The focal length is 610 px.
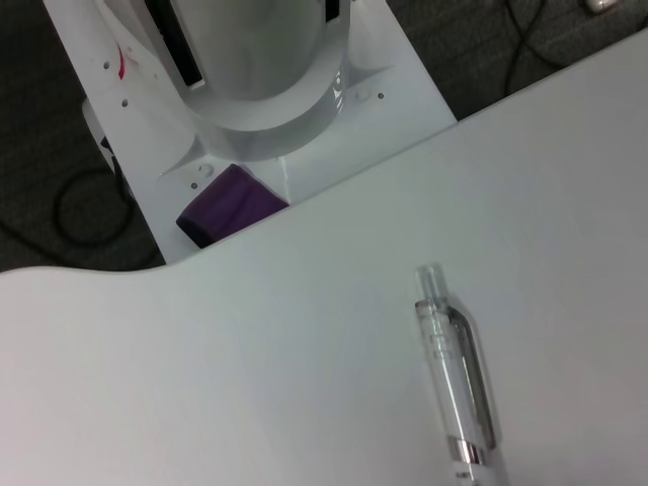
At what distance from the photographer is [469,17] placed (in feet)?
3.593

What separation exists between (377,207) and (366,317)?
1.53 inches

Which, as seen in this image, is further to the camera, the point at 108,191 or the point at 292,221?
the point at 108,191

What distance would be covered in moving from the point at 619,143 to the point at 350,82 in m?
0.592

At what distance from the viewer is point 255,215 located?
2.357 ft

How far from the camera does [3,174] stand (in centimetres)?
107.7

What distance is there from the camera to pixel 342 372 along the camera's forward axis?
20.1cm

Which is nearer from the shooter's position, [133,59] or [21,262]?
[133,59]

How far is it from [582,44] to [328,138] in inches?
23.12

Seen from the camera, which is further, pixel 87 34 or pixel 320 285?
pixel 87 34

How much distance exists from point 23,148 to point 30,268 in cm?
99.1

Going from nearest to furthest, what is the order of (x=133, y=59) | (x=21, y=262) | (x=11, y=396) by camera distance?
1. (x=11, y=396)
2. (x=133, y=59)
3. (x=21, y=262)

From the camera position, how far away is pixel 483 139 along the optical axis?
219 mm

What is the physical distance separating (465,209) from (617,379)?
0.242 feet

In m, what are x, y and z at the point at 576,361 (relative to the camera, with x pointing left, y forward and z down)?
(-0.080, 0.202, 0.038)

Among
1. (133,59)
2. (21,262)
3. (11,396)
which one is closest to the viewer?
(11,396)

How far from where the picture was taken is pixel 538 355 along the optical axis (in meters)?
0.203

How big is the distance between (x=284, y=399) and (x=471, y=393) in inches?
2.39

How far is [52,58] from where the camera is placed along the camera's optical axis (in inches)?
43.61

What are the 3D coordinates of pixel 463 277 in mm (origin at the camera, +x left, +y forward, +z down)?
(-45, 208, 11)

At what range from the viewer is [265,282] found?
208 millimetres

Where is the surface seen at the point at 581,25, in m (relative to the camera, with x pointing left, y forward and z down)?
(-0.442, 1.090, -0.385)

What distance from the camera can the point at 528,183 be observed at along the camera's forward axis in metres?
0.216
